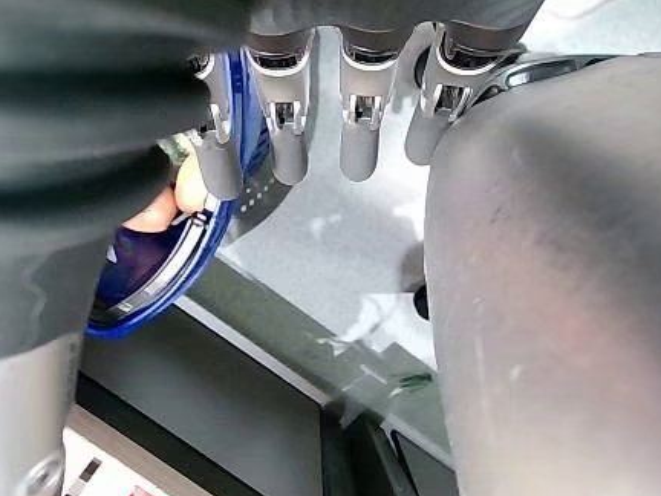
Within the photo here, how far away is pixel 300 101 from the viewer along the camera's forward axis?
0.153 meters

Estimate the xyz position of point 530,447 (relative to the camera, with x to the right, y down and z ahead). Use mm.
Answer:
(36, 36, 86)

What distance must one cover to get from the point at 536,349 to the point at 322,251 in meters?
0.678

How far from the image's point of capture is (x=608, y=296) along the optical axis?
9.1 cm

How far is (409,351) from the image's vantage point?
31.82 inches

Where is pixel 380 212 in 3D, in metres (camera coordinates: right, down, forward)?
(0.076, -0.051, 0.743)

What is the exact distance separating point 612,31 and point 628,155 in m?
0.632

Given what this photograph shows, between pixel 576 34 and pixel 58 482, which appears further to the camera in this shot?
pixel 576 34

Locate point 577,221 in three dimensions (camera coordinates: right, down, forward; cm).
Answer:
(5.2, -0.5, 10.6)

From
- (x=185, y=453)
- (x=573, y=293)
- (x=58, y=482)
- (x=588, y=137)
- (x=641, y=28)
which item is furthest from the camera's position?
(x=641, y=28)

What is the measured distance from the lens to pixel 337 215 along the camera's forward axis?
75.0cm

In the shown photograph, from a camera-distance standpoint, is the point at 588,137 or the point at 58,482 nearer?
the point at 58,482

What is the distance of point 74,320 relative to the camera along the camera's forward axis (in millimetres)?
66

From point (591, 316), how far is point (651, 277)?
0.012 m

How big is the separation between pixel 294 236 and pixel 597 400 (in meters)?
0.693

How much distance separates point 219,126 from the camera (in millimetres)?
144

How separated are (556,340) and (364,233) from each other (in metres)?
0.665

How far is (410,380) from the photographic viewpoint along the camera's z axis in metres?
0.821

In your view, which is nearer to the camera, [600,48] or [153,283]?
[153,283]

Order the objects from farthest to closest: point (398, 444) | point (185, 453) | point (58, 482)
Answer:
point (398, 444) → point (185, 453) → point (58, 482)

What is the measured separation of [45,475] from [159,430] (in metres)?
0.406

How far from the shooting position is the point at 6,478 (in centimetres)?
6.6

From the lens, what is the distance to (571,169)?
0.117 meters
